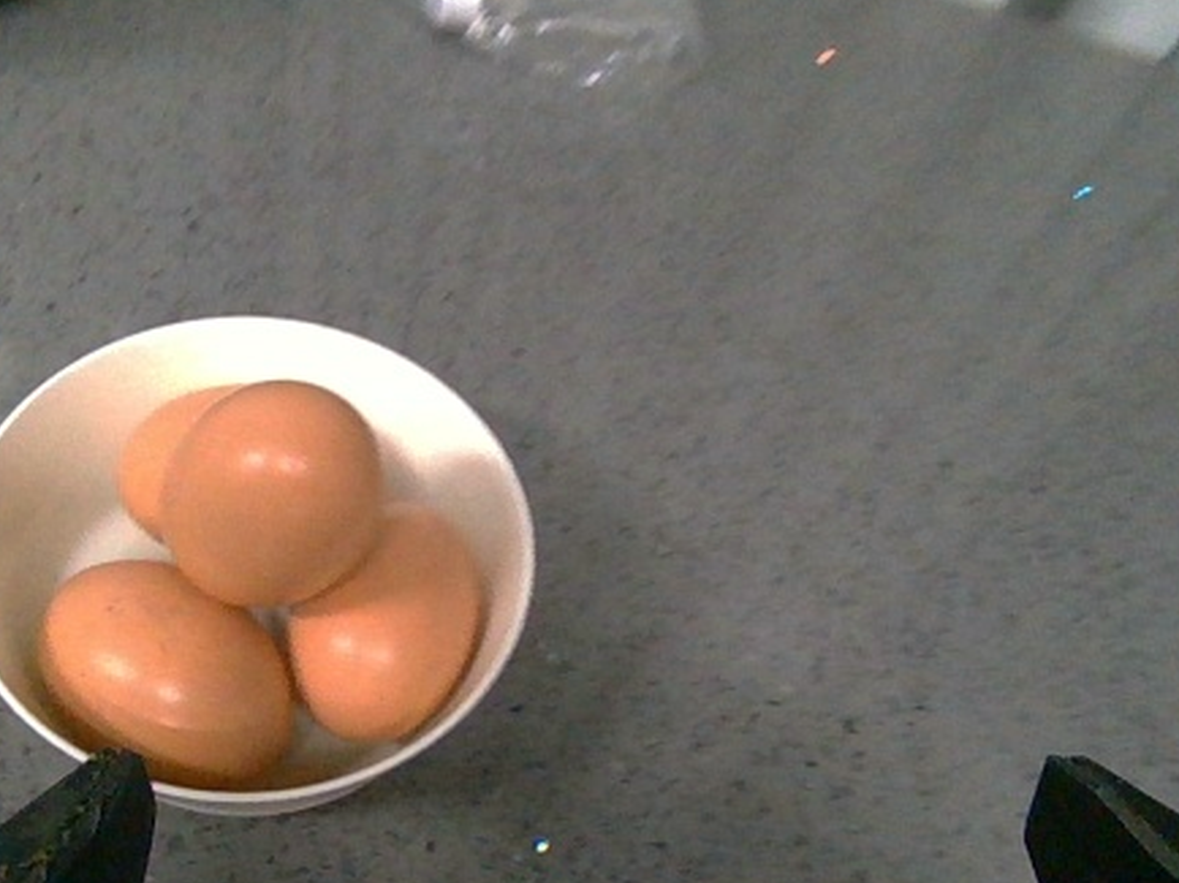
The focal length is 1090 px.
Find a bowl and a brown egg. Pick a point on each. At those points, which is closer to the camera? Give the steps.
Bowl: pixel (42, 514), depth ≈ 23.8 cm
Brown egg: pixel (164, 672), depth ≈ 20.9 cm
Compare the depths: 20.9 < 23.8
Closer: brown egg
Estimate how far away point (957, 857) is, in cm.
26.2
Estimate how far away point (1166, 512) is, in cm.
34.3
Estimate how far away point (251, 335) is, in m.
0.254
